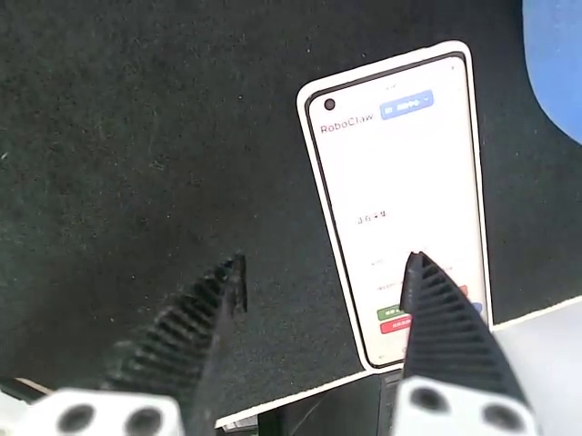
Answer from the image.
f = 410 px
[request] Measure the straight-line distance from the black tabletop near <137, 137> to point <442, 296>. A rough figure will do.
[reply] 135 millimeters
[request] What's nearer the camera in this picture, point <442, 296> or the black tabletop near <137, 137>?
[reply] point <442, 296>
[request] closer one? point <562, 298> / point <313, 147>
[reply] point <313, 147>
[request] Give the depth of the phone near <400, 199> relative to the camera. A rough figure will do.
[reply] 190 millimeters
[request] Tell which is farther away: point <537, 82> or point <145, 306>.
[reply] point <145, 306>
[request] depth from camera for point <342, 292>
A rough figure will do.
[reply] 212 millimeters
[request] What's the z-distance of point <539, 324> from the camera? A rough figure will do.
[reply] 233 millimeters
